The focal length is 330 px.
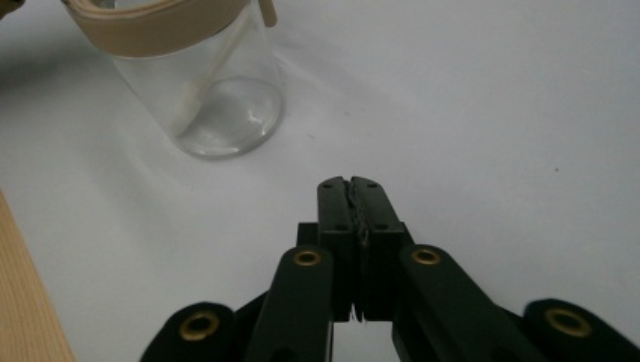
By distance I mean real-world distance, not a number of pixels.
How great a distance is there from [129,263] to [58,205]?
0.07 metres

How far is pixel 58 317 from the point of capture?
158mm

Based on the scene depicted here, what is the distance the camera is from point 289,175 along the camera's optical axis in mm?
187

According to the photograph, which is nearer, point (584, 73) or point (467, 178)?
point (467, 178)

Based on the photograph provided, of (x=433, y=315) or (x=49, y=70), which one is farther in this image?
(x=49, y=70)

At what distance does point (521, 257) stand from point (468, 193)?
0.04 m

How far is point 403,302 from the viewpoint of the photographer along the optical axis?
68 mm

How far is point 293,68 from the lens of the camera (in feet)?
0.77

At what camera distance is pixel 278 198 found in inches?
7.07

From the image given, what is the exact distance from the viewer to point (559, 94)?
198 millimetres

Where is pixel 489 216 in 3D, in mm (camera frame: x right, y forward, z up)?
(84, 162, -18)

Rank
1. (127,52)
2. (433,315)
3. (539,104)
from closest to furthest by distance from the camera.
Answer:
(433,315), (127,52), (539,104)

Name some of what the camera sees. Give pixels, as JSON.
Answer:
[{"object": "tan lid ring", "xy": [154, 29]}]

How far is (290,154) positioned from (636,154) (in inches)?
7.28

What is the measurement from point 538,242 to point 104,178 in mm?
241

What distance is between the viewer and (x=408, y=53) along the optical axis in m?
0.23

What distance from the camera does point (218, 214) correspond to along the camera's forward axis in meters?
0.18

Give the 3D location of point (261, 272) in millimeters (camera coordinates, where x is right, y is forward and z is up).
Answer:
(-28, 159, -45)
